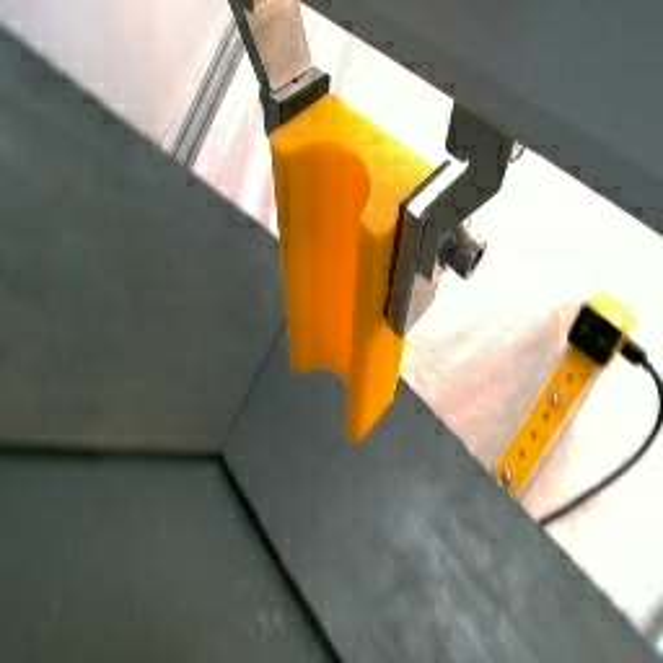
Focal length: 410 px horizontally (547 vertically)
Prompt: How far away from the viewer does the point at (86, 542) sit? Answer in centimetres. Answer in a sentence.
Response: Along the camera's viewing axis, the point at (86, 542) is 24.9 cm out.

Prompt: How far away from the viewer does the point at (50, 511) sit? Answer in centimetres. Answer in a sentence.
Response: Along the camera's viewing axis, the point at (50, 511) is 24.7 cm out.

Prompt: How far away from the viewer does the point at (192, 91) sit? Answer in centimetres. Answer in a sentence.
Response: Along the camera's viewing axis, the point at (192, 91) is 87.4 cm out.

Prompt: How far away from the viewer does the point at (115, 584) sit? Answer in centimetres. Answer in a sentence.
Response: Along the camera's viewing axis, the point at (115, 584) is 24.2 cm out.

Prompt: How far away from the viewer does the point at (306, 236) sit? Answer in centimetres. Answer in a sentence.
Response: Along the camera's viewing axis, the point at (306, 236) is 14.8 cm out.

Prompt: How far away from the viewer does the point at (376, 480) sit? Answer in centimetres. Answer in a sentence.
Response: Along the camera's viewing axis, the point at (376, 480) is 39.2 cm out.

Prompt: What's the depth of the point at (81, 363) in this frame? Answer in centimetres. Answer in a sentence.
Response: Looking through the camera, the point at (81, 363) is about 29.3 cm away.

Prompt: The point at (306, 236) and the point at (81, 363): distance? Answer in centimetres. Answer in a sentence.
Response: The segment joining the point at (306, 236) and the point at (81, 363) has a length of 22.7 cm.

